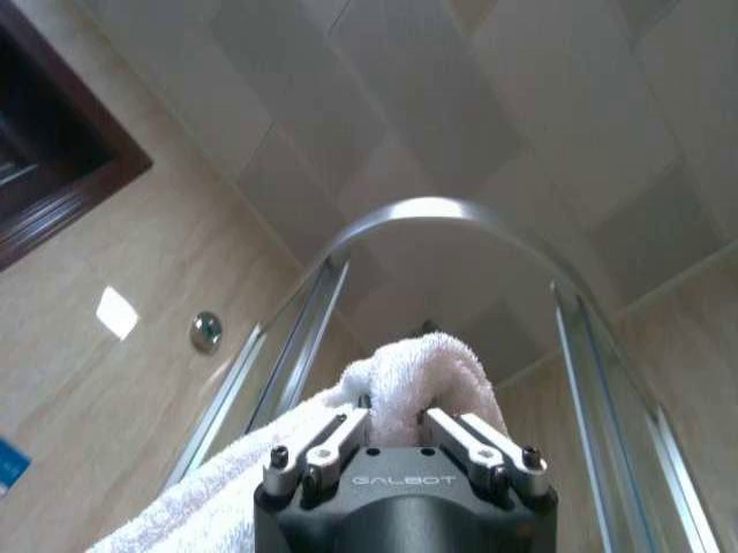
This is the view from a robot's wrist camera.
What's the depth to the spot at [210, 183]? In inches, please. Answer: ~54.8 in
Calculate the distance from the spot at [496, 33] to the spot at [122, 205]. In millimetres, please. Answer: ~1141 mm
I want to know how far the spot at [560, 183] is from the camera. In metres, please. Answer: ~1.157 m
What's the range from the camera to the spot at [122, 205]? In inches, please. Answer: ~43.9 in
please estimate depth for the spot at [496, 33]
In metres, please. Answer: ~1.030 m
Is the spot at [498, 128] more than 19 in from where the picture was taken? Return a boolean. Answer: true
